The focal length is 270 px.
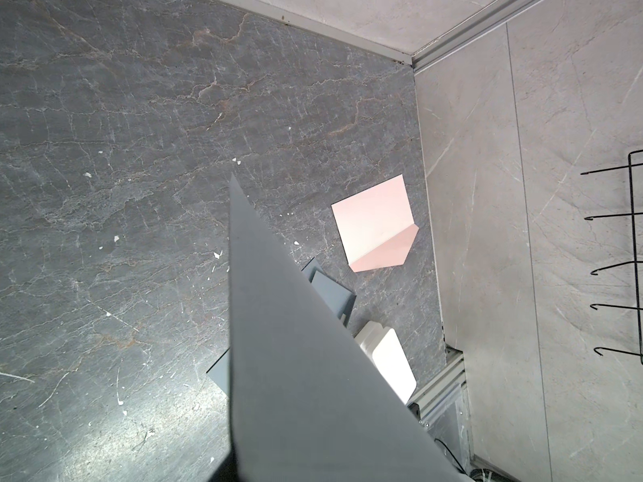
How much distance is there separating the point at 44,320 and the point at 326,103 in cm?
46.9

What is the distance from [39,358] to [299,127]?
41.5 cm

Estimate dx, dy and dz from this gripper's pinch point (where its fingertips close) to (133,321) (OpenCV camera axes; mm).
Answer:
(-217, 40, 217)

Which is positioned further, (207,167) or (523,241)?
(523,241)

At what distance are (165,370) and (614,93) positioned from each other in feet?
2.60

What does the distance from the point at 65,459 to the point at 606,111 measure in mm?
878

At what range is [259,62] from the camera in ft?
1.33

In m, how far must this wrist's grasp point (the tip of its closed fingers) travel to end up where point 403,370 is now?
0.48

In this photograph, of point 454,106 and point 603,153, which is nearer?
point 603,153

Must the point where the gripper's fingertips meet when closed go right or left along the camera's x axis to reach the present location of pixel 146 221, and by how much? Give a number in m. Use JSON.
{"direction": "left", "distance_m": 0.209}

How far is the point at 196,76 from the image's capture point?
0.35m

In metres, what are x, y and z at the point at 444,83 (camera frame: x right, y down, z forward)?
(0.310, -0.372, 0.663)

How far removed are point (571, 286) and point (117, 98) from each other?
80.5 centimetres

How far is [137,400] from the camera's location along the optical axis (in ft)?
1.04

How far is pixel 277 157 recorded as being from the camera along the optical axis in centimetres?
42.1

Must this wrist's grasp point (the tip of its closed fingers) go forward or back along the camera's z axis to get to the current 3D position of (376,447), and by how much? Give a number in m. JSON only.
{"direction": "back", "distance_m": 0.034}

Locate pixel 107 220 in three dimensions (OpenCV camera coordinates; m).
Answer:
(-0.238, -0.022, 0.300)

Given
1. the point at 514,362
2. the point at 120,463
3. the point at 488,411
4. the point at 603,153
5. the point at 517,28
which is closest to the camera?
the point at 120,463

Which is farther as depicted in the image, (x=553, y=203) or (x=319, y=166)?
(x=553, y=203)

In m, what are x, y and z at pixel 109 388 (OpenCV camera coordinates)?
(-0.233, 0.151, 0.302)

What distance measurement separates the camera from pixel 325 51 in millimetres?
484

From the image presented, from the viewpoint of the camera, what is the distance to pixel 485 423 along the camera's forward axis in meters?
0.74

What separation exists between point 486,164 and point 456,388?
542 millimetres

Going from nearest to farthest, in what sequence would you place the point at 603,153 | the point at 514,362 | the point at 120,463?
the point at 120,463 → the point at 603,153 → the point at 514,362

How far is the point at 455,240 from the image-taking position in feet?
2.34

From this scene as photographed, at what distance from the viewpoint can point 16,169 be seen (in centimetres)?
25.9

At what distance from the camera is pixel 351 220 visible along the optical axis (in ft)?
1.68
